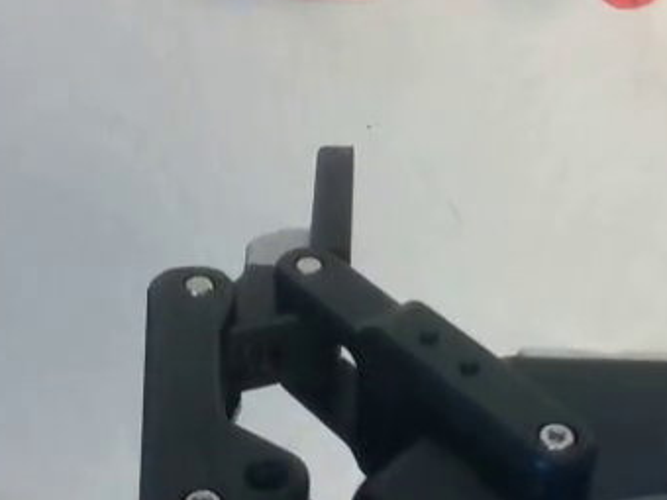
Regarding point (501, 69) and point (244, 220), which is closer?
point (501, 69)

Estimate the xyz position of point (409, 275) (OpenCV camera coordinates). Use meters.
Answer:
(0.035, 0.012, 0.553)

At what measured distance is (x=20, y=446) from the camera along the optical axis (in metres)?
0.623

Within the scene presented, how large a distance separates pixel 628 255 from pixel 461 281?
0.255 ft

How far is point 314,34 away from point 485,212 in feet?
0.368

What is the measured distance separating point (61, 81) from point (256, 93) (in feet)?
0.253

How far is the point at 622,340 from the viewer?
0.574 metres

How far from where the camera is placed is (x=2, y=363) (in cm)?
58.9

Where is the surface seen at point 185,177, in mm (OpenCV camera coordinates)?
(-63, -31, 524)

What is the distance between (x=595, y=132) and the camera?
506 millimetres

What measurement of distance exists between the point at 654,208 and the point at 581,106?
64mm

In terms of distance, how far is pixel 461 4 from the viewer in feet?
1.555

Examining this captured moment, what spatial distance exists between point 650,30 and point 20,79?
9.93 inches

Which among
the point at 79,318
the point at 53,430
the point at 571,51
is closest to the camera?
the point at 571,51

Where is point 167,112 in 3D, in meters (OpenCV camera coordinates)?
(-0.068, -0.056, 0.505)

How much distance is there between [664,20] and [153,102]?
0.682 feet

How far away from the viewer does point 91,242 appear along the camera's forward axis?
0.545m

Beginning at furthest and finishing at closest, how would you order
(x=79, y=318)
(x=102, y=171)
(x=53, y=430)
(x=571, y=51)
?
1. (x=53, y=430)
2. (x=79, y=318)
3. (x=102, y=171)
4. (x=571, y=51)

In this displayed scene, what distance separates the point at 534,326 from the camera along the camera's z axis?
570 millimetres

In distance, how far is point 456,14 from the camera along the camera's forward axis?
1.562 feet

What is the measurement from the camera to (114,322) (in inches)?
22.55

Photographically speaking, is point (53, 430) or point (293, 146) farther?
point (53, 430)

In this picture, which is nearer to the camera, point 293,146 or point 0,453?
point 293,146
